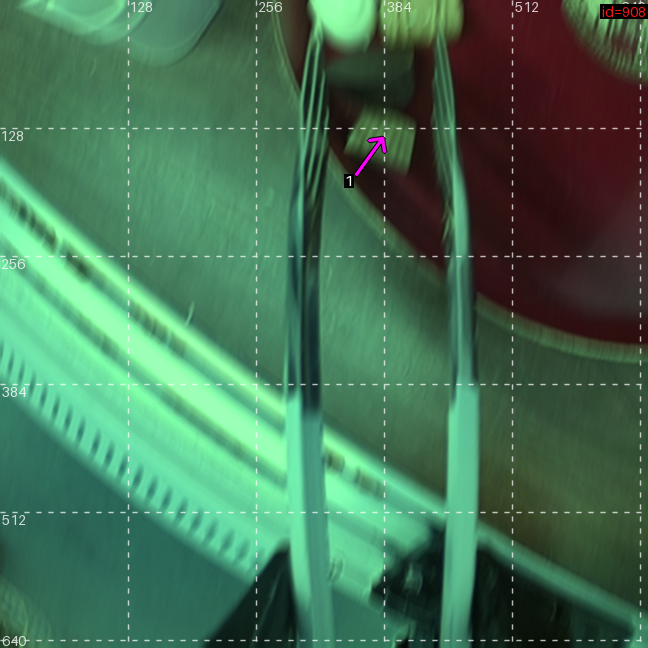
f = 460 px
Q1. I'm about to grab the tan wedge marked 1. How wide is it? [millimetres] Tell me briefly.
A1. It's about 23 mm across.

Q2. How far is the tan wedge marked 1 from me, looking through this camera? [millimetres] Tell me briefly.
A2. Estimated at 158 mm.

